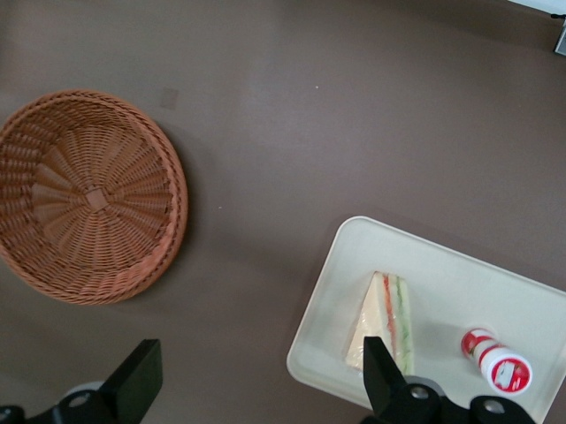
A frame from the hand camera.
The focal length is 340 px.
To line the gripper up with the reddish-brown wicker basket at <89, 194> in its own frame, it must move 2.8 cm up.
The horizontal offset in the image from the tool tip to the reddish-brown wicker basket at <89, 194> is 27.5 cm to the left.
Relative to my fingers, the sandwich at <386, 319> is on my right.
The depth at the reddish-brown wicker basket at <89, 194> is 50.3 cm.
Only counting the approach direction, the cream tray at <354, 265> is forward of the fingertip plane by 32.8 cm.
The along-axis distance from the fingertips to the sandwich at <386, 319> works out to 26.8 cm.
